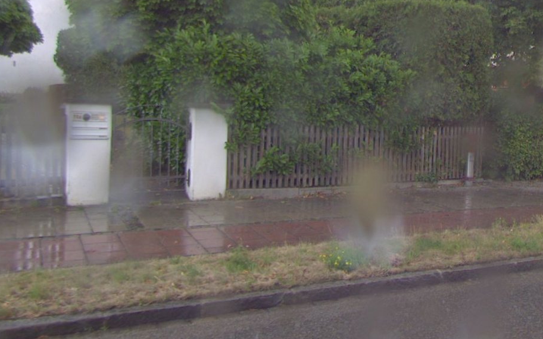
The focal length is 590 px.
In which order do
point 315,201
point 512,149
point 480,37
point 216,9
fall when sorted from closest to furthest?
point 216,9
point 315,201
point 480,37
point 512,149

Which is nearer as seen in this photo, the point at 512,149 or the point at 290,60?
the point at 290,60

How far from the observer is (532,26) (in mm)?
13533

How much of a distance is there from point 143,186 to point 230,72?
6.69 ft

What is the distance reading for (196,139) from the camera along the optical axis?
28.4 feet

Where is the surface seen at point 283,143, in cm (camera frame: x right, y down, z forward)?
(21, -40, 930)

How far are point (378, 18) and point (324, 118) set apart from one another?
250cm

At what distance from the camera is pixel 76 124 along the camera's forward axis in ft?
26.3

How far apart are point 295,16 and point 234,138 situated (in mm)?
2078

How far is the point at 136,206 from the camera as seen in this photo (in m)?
8.15

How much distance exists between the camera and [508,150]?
11.5 metres

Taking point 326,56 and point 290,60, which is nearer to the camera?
point 290,60

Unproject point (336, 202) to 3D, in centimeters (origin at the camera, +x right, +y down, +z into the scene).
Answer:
(107, 52, 954)

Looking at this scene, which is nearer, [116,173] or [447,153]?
[116,173]

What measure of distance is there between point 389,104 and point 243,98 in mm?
2719

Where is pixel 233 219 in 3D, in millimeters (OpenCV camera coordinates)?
(-521, 698, 8931)

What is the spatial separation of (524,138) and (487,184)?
181 centimetres

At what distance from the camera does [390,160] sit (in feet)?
33.8

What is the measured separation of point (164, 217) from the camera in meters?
9.27

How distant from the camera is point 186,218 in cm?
872

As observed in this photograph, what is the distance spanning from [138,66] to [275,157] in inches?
95.5

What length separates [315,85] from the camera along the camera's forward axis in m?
9.33

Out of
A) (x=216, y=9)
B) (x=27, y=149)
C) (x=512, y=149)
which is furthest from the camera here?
(x=512, y=149)
